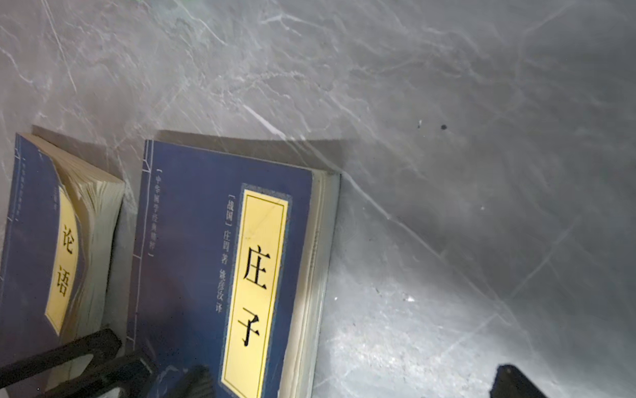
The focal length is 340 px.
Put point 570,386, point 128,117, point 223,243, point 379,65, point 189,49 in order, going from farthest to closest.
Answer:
point 128,117 > point 189,49 > point 223,243 > point 379,65 > point 570,386

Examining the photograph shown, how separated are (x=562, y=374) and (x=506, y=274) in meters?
0.037

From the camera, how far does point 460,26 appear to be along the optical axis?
0.131 metres

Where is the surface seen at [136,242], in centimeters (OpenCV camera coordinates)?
(-11.2, 2.5, 22.8)

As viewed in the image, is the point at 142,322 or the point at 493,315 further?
the point at 142,322

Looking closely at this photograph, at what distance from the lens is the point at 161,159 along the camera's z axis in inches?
8.40

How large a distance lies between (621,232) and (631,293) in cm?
1.9

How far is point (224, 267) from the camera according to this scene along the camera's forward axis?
7.23 inches

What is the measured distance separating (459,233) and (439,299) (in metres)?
0.027

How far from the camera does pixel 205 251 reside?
0.631 feet

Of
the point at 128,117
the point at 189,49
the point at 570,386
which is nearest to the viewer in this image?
the point at 570,386

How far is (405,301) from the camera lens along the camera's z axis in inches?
5.78

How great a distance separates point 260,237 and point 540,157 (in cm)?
12.3

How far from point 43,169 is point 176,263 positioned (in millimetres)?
150

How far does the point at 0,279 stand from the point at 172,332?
0.725ft

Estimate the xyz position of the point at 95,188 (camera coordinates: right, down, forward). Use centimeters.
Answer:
(-14.4, -0.7, 24.0)

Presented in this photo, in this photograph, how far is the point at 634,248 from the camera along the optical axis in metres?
0.105

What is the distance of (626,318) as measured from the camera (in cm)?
10.6

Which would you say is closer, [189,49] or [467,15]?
[467,15]

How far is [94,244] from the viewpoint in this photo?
25.1 cm

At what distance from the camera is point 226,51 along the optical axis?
197 millimetres

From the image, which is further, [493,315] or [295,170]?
[295,170]

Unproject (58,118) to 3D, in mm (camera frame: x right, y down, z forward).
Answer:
(-202, -59, 291)
